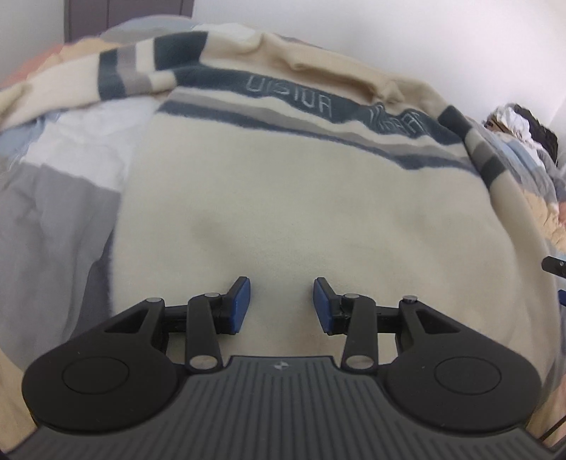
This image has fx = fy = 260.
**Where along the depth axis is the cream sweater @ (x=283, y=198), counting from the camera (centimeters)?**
~20.8 cm

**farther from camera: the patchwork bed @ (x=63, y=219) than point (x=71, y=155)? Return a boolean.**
false

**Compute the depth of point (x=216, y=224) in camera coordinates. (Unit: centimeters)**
~17.4 cm

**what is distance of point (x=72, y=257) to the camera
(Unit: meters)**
~0.149 m

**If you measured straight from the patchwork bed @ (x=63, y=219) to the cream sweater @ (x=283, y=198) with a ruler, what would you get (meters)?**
~0.186 m

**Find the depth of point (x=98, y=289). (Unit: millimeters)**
~145 mm

